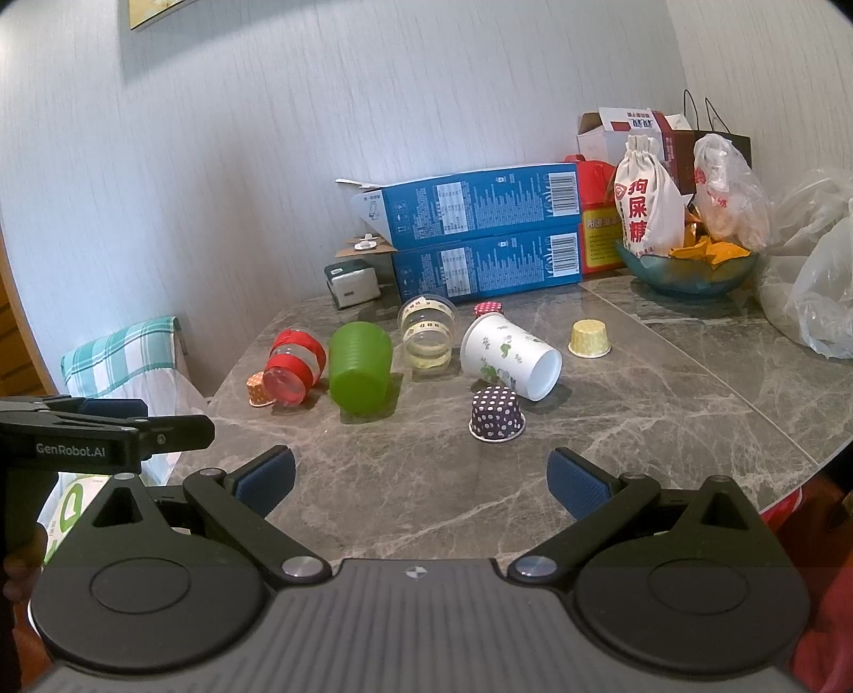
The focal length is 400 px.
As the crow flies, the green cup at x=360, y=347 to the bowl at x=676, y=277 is 0.404m.
